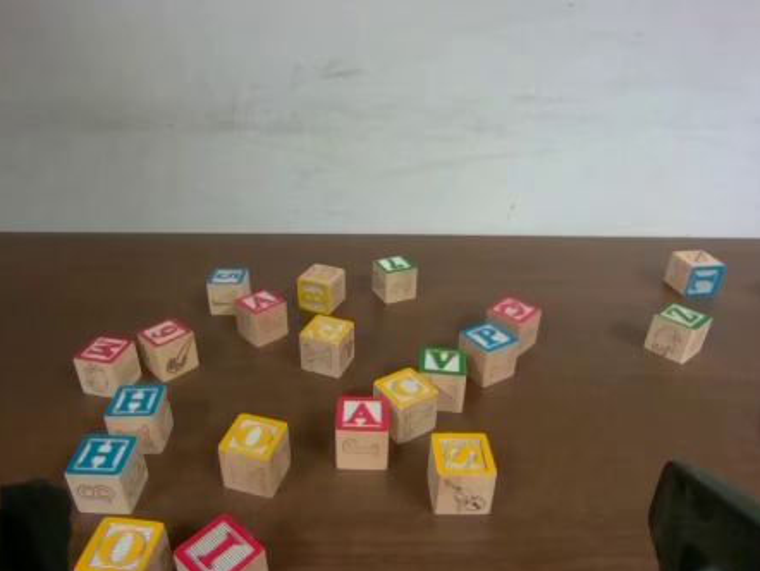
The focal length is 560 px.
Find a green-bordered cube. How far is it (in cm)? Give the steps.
Location: (442, 362)
Endpoints: (443, 348), (443, 410)
Apparent size = 410 - 348 = 62 px
Actual size ~ 4.0 cm
Distance from the camera = focal length * actual size / apparent size = 560 * 4.0 / 62 = 36.1 cm
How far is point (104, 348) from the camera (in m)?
0.38
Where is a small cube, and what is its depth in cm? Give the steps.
Location: (463, 463)
Endpoints: (462, 434), (462, 513)
Apparent size = 513 - 434 = 79 px
Actual size ~ 4.1 cm
Distance from the camera = focal length * actual size / apparent size = 560 * 4.1 / 79 = 29.1 cm
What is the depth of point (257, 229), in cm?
63.0
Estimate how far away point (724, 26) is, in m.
0.50
